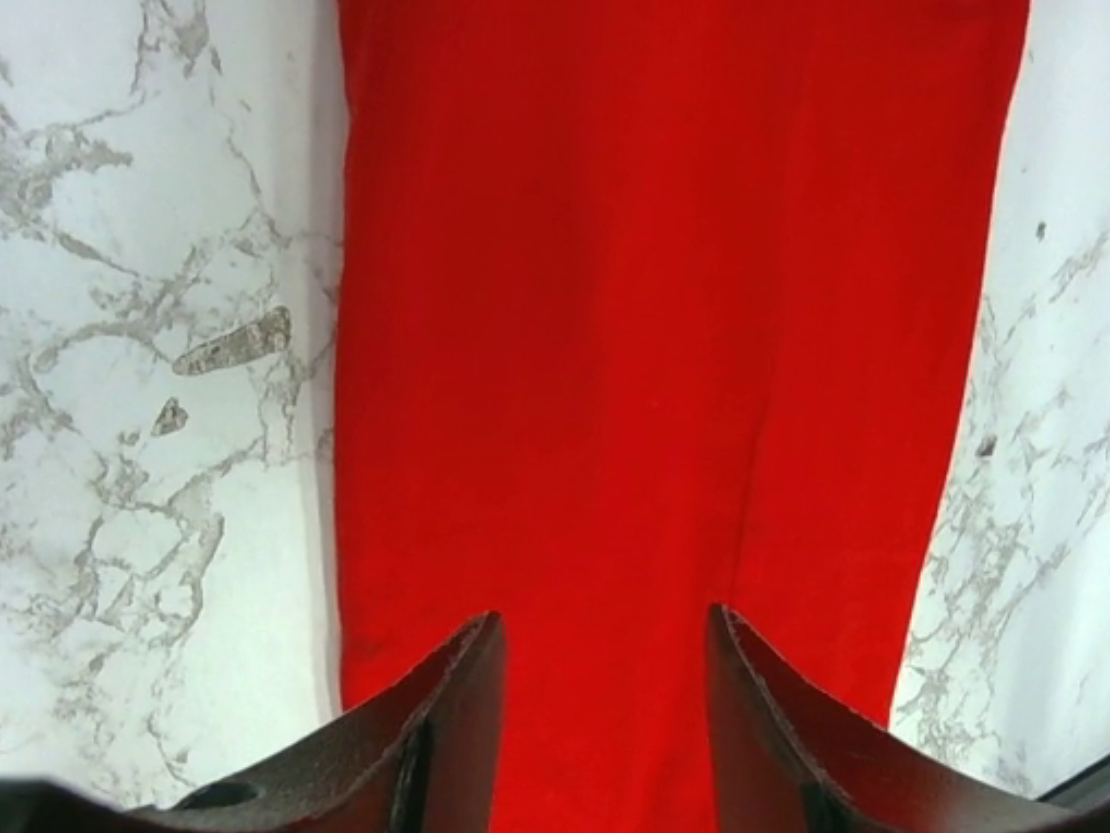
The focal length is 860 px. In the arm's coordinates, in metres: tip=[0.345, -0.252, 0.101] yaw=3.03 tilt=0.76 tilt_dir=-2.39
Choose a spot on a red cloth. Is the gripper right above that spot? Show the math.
Red cloth: pixel (668, 236)
Going straight down, the gripper lands at: (426, 504)
Offset right in the picture ≈ 0.069 m
Offset up in the picture ≈ 0.065 m
Picture right, in the arm's axes = (cos(yaw), sin(yaw)) = (cos(3.03), sin(3.03)) = (-0.994, 0.111)
Picture up, in the arm's axes = (-sin(yaw), cos(yaw)) = (-0.111, -0.994)
Move = offset right × picture right + offset up × picture up = 0.069 × (-0.994, 0.111) + 0.065 × (-0.111, -0.994) = (-0.076, -0.057) m
New position = tip + move = (0.345, -0.252) + (-0.076, -0.057) = (0.269, -0.309) m
Length of the move = √((-0.076)² + (-0.057)²) = 0.095 m
Lined up (within 0.02 m)? 0.095 ≥ 0.02, so no
